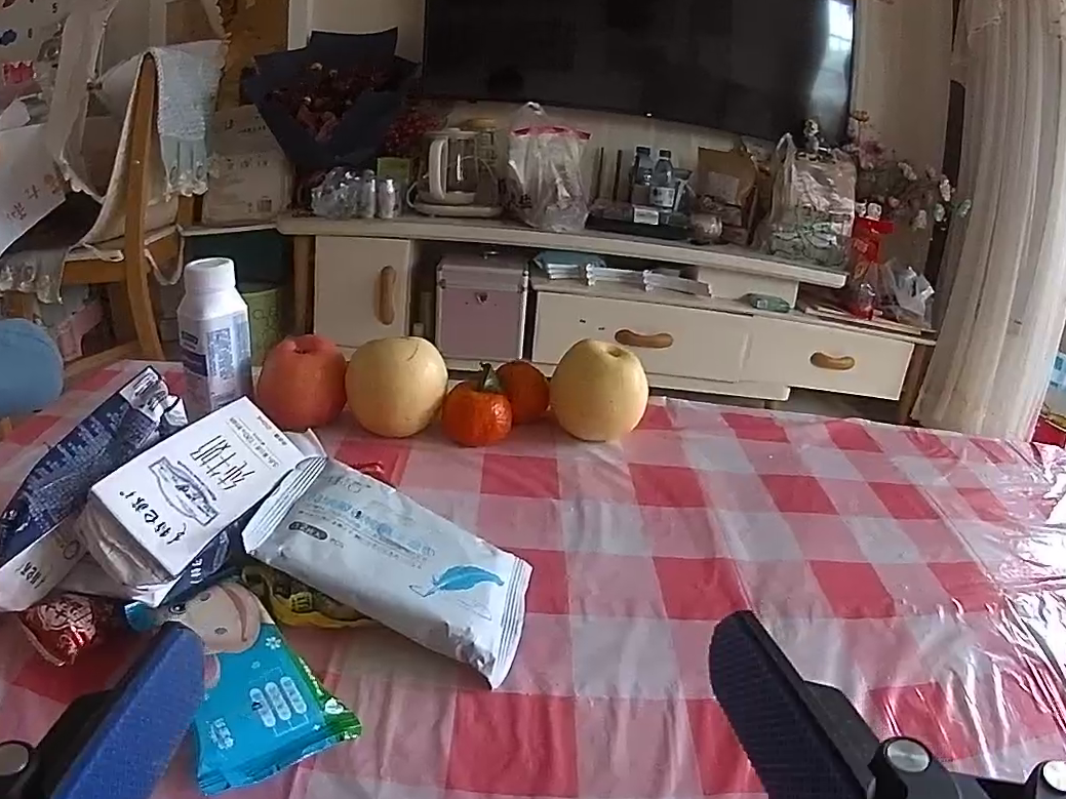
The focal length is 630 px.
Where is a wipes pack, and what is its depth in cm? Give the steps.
Pixel: (342, 534)
Endpoints: (272, 495), (521, 629)
Size in pixels = √((521 - 272)² + (629 - 495)²) = 283 px
Physical size ≈ 14.1 cm
Depth = focal length · physical size / size in pixels = 630 · 14.1 / 283 = 31.4 cm
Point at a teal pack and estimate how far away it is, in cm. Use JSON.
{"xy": [268, 715], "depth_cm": 23.2}
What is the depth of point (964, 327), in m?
1.274
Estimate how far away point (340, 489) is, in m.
0.321
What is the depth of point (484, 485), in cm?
43.1
